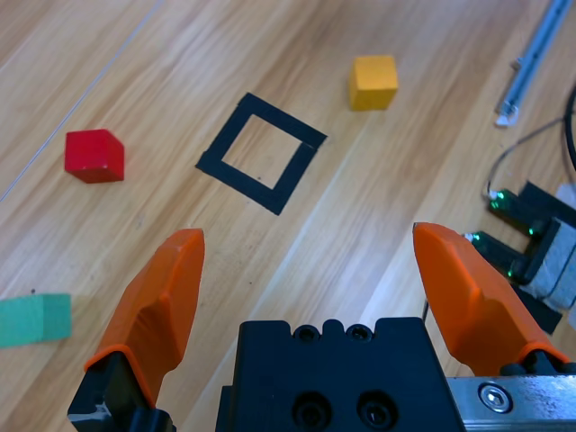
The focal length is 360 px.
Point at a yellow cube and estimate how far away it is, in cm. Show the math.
Location: (373, 81)
Opposite edges: (373, 56), (373, 110)
Size in the image = 110 − 56 = 54 px
Actual size ≈ 5.3 cm
Distance from the camera = focal length × actual size ÷ size in the image = 360 × 5.3 ÷ 54 = 35.3 cm
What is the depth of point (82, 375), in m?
0.326
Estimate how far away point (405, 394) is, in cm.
6.5
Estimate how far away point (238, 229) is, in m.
0.357
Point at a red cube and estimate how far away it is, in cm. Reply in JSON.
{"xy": [94, 156], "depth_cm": 33.1}
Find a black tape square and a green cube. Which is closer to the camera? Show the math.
Black tape square: at (286, 118), depth ≈ 38.3 cm
Green cube: at (35, 319), depth ≈ 30.0 cm
Comparison: 30.0 < 38.3
Answer: green cube
